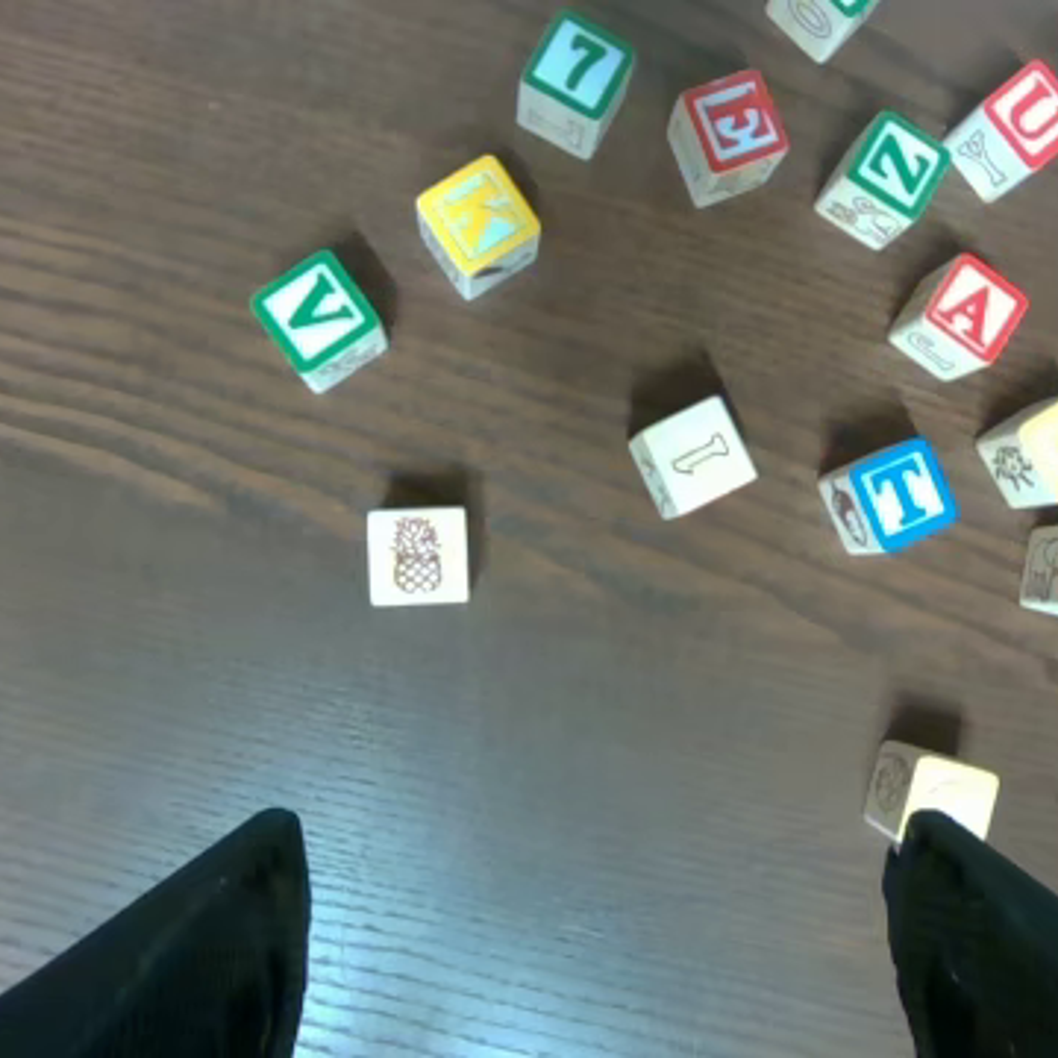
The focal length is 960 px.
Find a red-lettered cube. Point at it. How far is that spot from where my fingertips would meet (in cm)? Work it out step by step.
Where the fingertips would meet: pixel (581, 868), depth: about 9.5 cm
Red-lettered cube: pixel (959, 318), depth: about 32.4 cm
Forward = object depth - fingertip depth = 32.4 - 9.5 = 22.9 cm
Right of the fingertips: about 12.6 cm
Down from the fingertips: about -10.6 cm
Total distance = sqrt(forward^2 + right^2 + down^2) = sqrt(22.9^2 + 12.6^2 + (-10.6)^2) = 28.2 cm
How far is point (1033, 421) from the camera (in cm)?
32.5
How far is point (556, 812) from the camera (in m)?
0.330
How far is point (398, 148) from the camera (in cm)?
33.5
